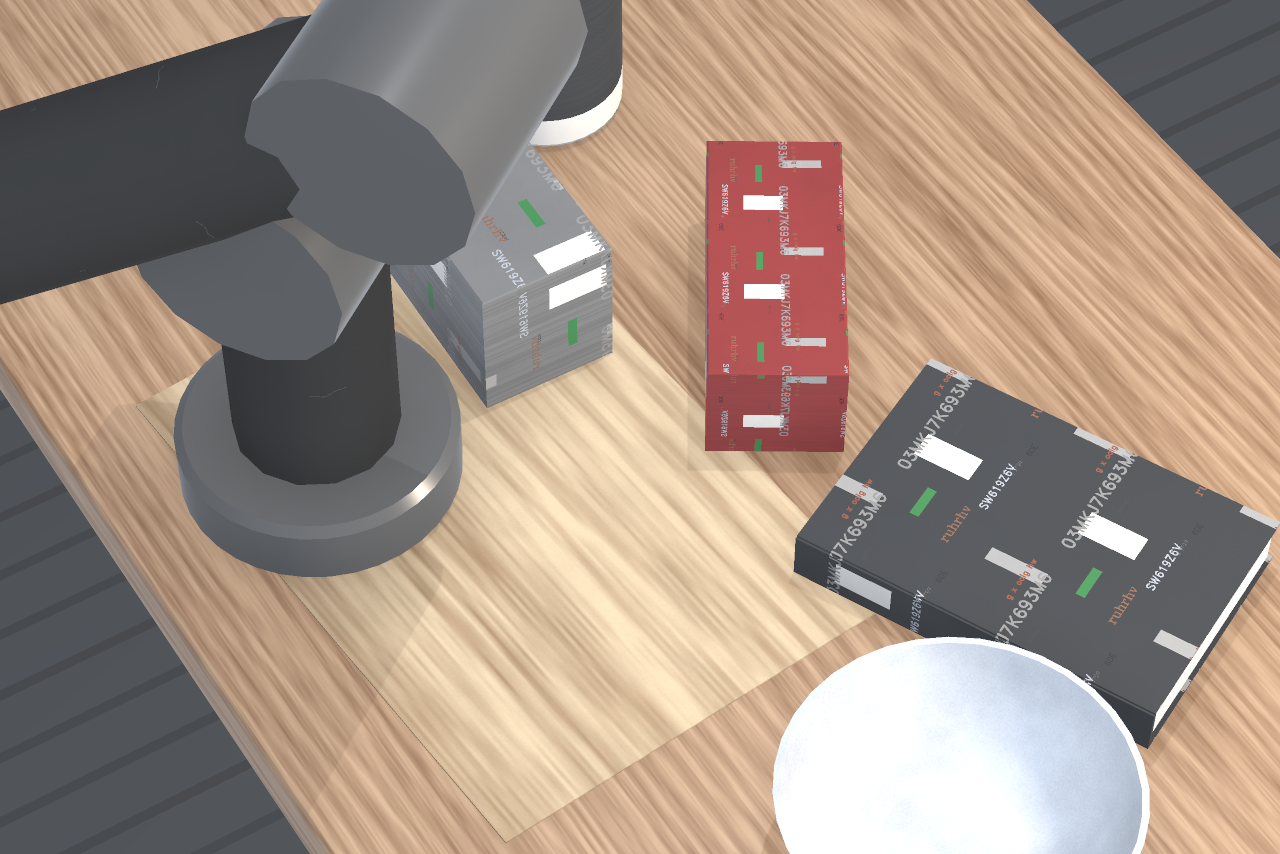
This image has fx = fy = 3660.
Input: camera to the box at [775, 297] distance pls
Tell me briefly.
Output: The distance from the camera to the box at [775, 297] is 1.61 m.
Input: Check whether the width of the box at [775, 297] is under 0.026 m. Answer yes or no.
Output: No.
